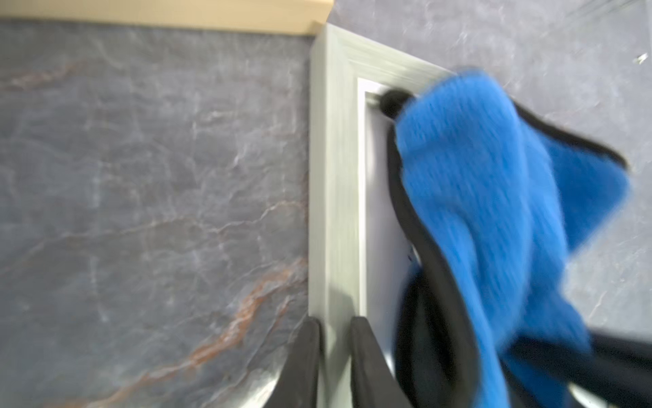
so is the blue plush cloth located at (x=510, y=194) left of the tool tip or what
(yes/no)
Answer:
no
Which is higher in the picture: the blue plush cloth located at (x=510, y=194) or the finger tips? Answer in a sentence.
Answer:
In the picture, the blue plush cloth located at (x=510, y=194) appears higher than the finger tips.
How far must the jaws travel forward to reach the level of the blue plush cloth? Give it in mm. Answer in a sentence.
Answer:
The blue plush cloth lies ahead of the gripper tips, along the gripper axis, by 17 millimetres.
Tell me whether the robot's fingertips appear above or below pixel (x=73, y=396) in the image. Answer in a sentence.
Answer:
In the image, the robot's fingertips are above pixel (x=73, y=396).
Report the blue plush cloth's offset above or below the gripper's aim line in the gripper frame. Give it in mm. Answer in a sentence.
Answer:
Aligning the fingers with the blue plush cloth, as seen in the wrist camera, takes a vertical move of 50 millimetres up.
